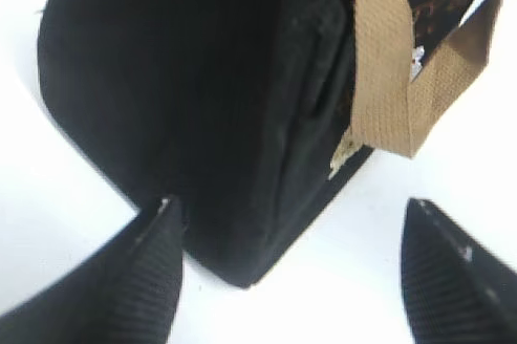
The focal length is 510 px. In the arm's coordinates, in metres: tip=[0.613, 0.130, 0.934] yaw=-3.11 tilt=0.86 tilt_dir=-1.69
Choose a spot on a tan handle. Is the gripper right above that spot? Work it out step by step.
Tan handle: pixel (397, 110)
Spot straight below the gripper: (231, 305)
Error right in the picture: about 0.060 m
Error up in the picture: about 0.072 m
Picture right, in the arm's axes = (cos(yaw), sin(yaw)) = (cos(-3.11), sin(-3.11)) = (-1.000, -0.032)
Picture up, in the arm's axes = (-sin(yaw), cos(yaw)) = (0.032, -1.000)
Move = error right * picture right + error up * picture up = 0.060 * (-1.000, -0.032) + 0.072 * (0.032, -1.000) = (-0.058, -0.074) m
Target = tip + move = (0.613, 0.130) + (-0.058, -0.074) = (0.555, 0.056) m
Length of the move = sqrt((-0.058)^2 + (-0.074)^2) = 0.094 m
Lined up (within 0.02 m)? 0.094 >= 0.02, so no
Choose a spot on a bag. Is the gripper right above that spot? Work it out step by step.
Bag: pixel (203, 72)
Spot straight below the gripper: (231, 305)
Error right in the picture: about -0.025 m
Error up in the picture: about 0.072 m
Picture right, in the arm's axes = (cos(yaw), sin(yaw)) = (cos(-3.11), sin(-3.11)) = (-1.000, -0.032)
Picture up, in the arm's axes = (-sin(yaw), cos(yaw)) = (0.032, -1.000)
Move = error right * picture right + error up * picture up = -0.025 * (-1.000, -0.032) + 0.072 * (0.032, -1.000) = (0.027, -0.071) m
Target = tip + move = (0.613, 0.130) + (0.027, -0.071) = (0.640, 0.059) m
Length of the move = sqrt(0.027^2 + (-0.071)^2) = 0.076 m
Lined up (within 0.02 m)? 0.076 >= 0.02, so no
